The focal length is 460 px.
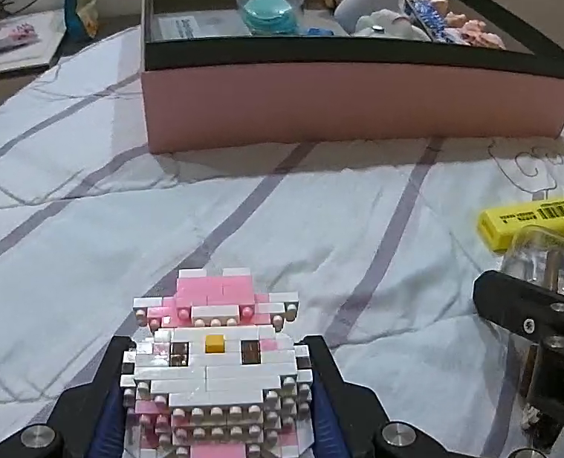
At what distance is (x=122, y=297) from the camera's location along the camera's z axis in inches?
6.07

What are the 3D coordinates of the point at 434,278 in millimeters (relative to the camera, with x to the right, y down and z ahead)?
(62, 20, 177)

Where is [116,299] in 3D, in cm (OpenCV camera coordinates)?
(-5.8, 2.5, 15.3)

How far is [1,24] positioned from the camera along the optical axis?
1.034m

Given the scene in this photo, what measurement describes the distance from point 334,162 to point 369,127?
34 mm

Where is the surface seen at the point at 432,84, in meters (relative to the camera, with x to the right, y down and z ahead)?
(0.083, -0.077, 0.230)

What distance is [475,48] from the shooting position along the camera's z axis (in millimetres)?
221

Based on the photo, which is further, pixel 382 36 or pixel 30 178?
pixel 382 36

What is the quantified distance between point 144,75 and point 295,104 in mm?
75

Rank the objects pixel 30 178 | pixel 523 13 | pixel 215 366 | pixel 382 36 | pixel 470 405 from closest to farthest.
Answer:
pixel 215 366
pixel 470 405
pixel 30 178
pixel 382 36
pixel 523 13

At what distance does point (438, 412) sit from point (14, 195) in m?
0.196

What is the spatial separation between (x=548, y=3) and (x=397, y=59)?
5.885 feet

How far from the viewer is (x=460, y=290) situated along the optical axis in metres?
0.175

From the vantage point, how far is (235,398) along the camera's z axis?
8.3cm

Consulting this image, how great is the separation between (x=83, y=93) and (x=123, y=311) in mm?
171

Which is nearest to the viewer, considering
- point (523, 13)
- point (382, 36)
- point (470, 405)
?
point (470, 405)

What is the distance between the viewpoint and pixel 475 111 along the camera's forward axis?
0.250 m

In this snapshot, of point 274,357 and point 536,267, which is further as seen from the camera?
point 536,267

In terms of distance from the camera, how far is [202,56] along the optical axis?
194 millimetres

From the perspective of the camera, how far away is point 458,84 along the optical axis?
234 millimetres

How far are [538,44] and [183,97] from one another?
26.1 cm

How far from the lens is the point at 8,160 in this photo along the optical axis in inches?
7.98
